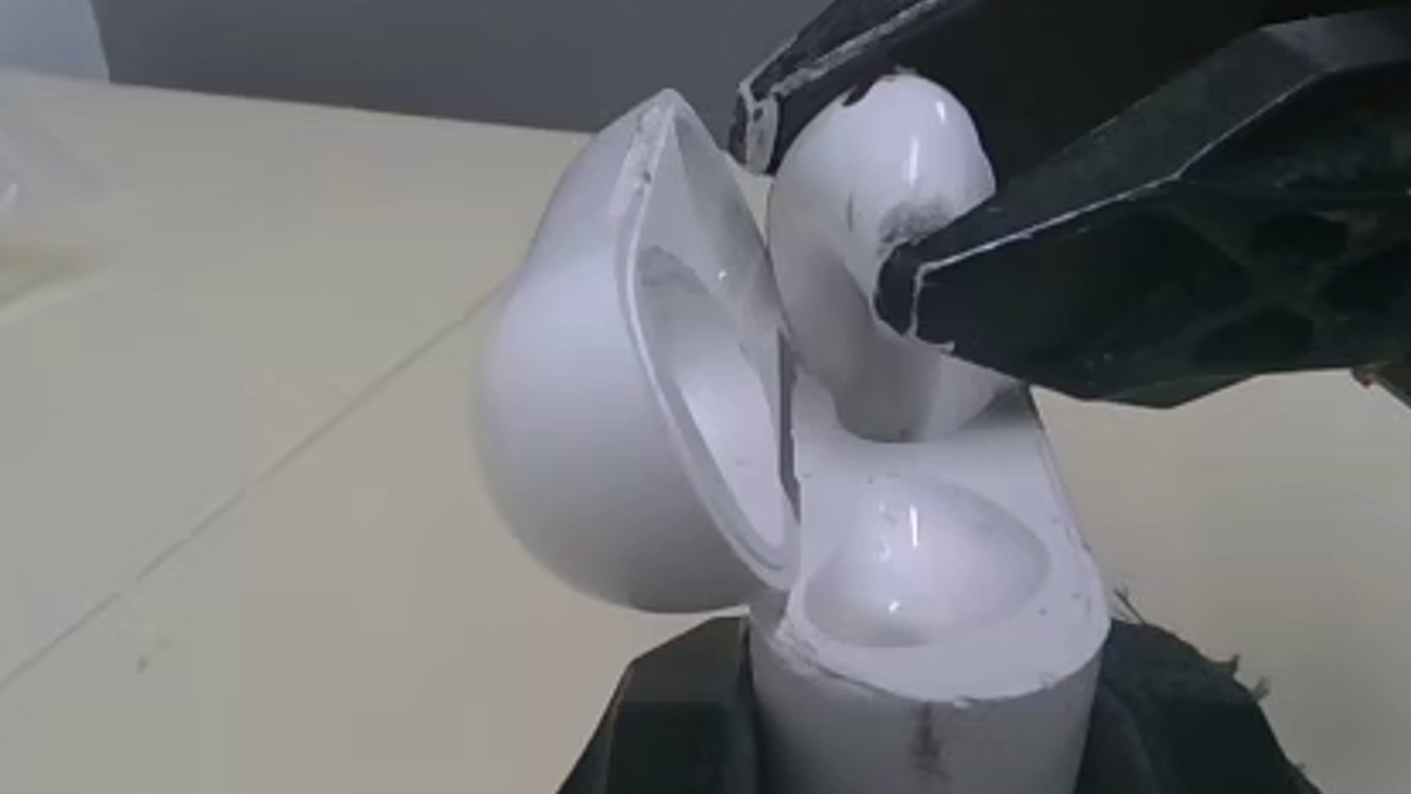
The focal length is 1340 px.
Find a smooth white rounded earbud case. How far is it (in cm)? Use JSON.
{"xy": [679, 471], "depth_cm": 7.2}
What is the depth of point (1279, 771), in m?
0.070
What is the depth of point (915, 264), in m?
0.086
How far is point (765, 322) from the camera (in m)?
0.089
